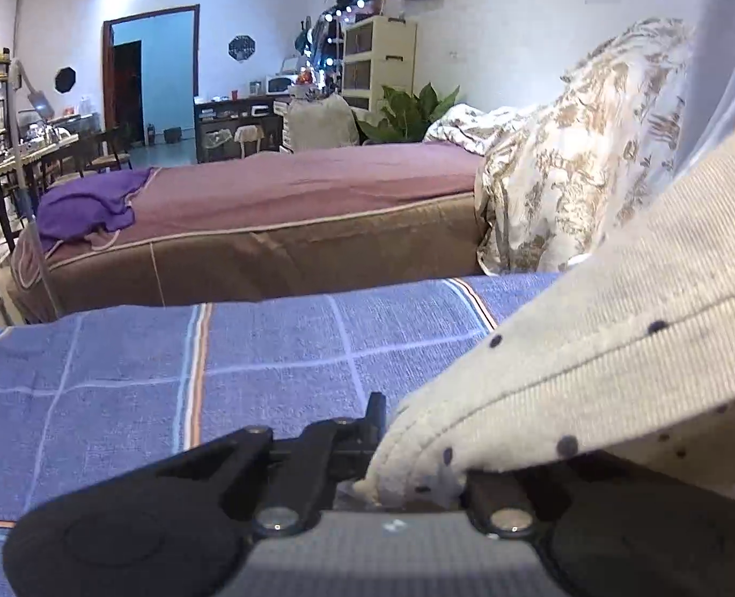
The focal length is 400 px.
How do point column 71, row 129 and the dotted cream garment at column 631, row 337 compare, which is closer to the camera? dotted cream garment at column 631, row 337
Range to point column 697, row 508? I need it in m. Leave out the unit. 0.045
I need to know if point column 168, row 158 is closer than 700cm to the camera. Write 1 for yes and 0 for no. 1
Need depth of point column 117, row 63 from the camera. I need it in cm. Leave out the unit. 340.1
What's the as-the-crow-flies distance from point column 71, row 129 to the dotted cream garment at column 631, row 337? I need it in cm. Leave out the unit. 473.9
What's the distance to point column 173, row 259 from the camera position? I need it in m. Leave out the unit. 0.690
